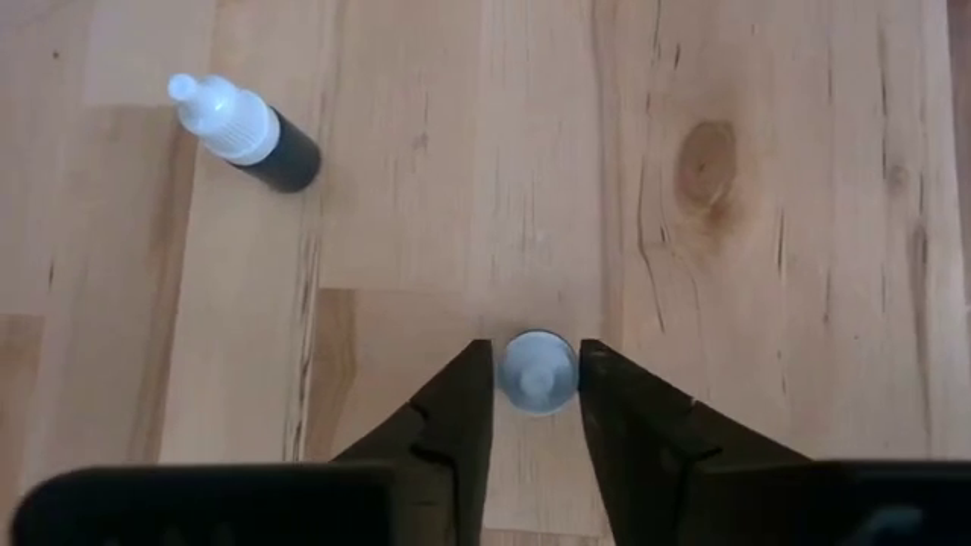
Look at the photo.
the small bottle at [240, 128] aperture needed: 1.7 cm.
